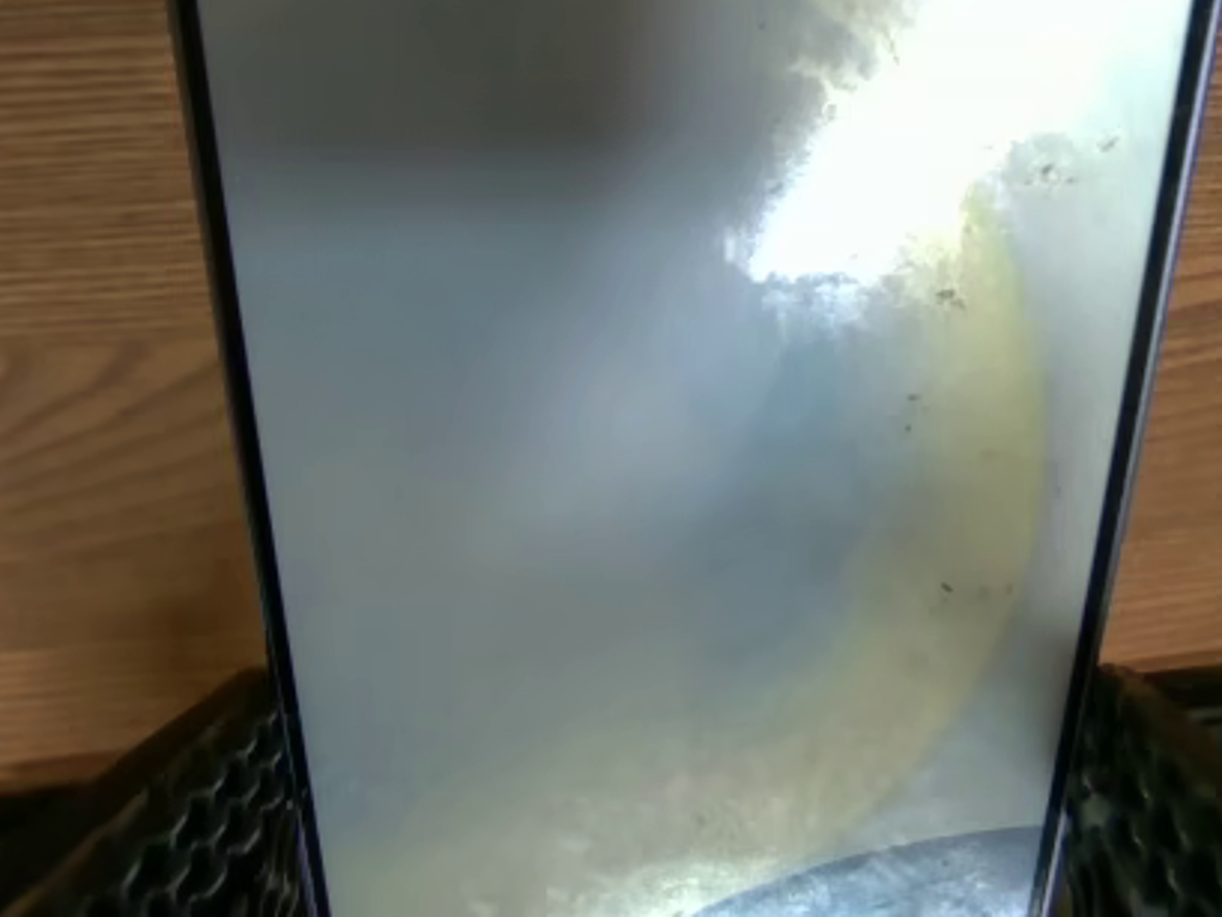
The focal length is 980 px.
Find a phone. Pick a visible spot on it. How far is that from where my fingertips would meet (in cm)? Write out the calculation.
Where the fingertips would meet: pixel (635, 725), depth ~ 9.5 cm
Phone: pixel (691, 126), depth ~ 7.8 cm
Forward = object depth - fingertip depth = 7.8 - 9.5 = -1.7 cm
Right of the fingertips ~ 0.5 cm
Down from the fingertips ~ -5.4 cm
Total distance = sqrt(forward**2 + right**2 + down**2) = sqrt((-1.7)**2 + 0.5**2 + (-5.4)**2) = 5.7 cm
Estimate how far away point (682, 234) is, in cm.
8.0
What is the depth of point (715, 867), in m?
0.10
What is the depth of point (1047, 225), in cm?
8.1
